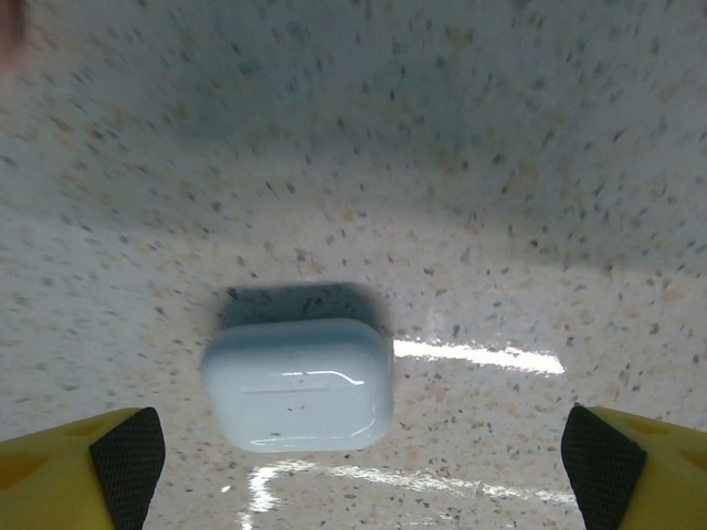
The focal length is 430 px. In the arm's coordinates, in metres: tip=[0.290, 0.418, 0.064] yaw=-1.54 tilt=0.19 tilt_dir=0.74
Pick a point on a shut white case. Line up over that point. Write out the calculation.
Shut white case: at (298, 383)
Where the gripper would land: (375, 352)
Offset right in the picture ≈ -0.021 m
Offset up in the picture ≈ -0.008 m
Picture right, in the arm's axes = (cos(yaw), sin(yaw)) = (cos(-1.54), sin(-1.54)) = (0.031, -1.000)
Picture up, in the arm's axes = (-sin(yaw), cos(yaw)) = (1.000, 0.031)
Move = offset right × picture right + offset up × picture up = -0.021 × (0.031, -1.000) + (-0.008) × (1.000, 0.031) = (-0.009, 0.021) m
New position = tip + move = (0.290, 0.418) + (-0.009, 0.021) = (0.281, 0.439) m
Length of the move = √((-0.009)² + 0.021²) = 0.023 m
Lined up already (within 0.02 m)? 0.023 ≥ 0.02, so no
